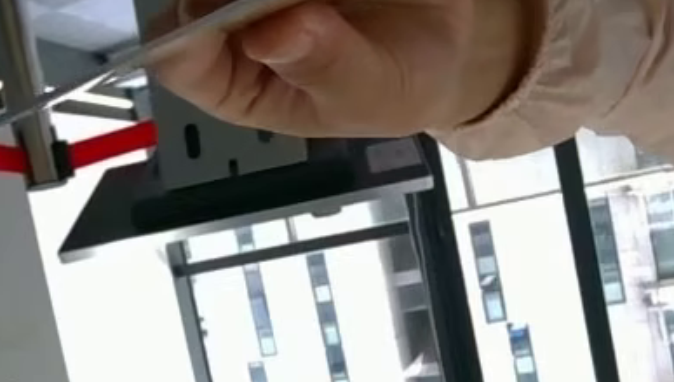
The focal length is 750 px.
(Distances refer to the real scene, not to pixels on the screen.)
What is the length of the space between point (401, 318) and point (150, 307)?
118.7 cm

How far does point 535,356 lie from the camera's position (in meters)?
3.35

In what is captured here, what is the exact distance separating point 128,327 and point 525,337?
69.94 inches

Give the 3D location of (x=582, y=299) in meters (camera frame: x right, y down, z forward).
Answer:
(1.091, 0.483, 3.297)

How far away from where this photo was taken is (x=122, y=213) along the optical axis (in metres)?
1.06

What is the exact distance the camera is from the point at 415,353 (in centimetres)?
356.1

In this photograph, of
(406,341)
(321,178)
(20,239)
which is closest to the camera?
(321,178)

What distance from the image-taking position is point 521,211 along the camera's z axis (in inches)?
133.73

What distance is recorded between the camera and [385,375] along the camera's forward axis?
3.61 metres

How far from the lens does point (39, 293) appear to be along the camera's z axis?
282.7cm

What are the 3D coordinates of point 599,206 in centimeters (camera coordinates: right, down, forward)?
(115.5, 7.4, 330.2)

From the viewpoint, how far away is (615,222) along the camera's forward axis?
328.1cm

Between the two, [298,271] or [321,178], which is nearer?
[321,178]

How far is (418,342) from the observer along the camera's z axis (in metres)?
3.56

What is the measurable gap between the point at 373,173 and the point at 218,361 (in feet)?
10.04

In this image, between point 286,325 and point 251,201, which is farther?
point 286,325

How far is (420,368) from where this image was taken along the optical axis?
3551mm

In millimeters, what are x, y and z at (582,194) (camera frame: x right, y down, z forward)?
(1078, 21, 3307)

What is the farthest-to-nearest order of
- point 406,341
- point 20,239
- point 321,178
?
point 406,341
point 20,239
point 321,178

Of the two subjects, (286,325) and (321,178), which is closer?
(321,178)

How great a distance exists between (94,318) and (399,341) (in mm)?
1421

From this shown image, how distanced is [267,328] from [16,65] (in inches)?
103.42

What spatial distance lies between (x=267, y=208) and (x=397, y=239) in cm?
264.9
